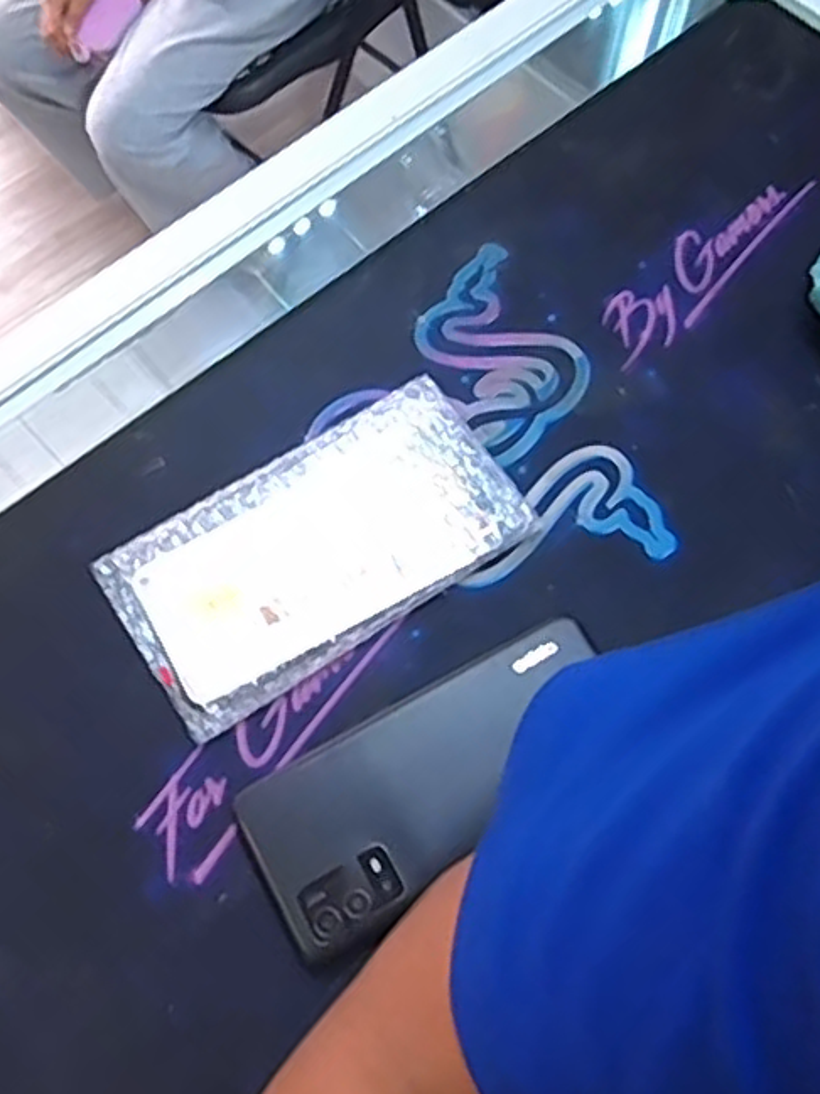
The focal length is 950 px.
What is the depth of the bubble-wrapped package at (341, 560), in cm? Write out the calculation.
Edge pixels: (143, 662), (483, 447)
Real span across the view ≈ 17.7 cm
Span in the image = √((483 - 143)² + (662 - 447)²) = 402 px
Distance from the camera = focal length · real span / span in the image = 950 · 17.7 / 402 = 41.8 cm
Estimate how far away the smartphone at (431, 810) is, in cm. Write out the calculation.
Edge pixels: (246, 843), (593, 653)
Real span across the view ≈ 15.9 cm
Span in the image = √((593 - 246)² + (843 - 653)²) = 396 px
Distance from the camera = focal length · real span / span in the image = 950 · 15.9 / 396 = 38.1 cm
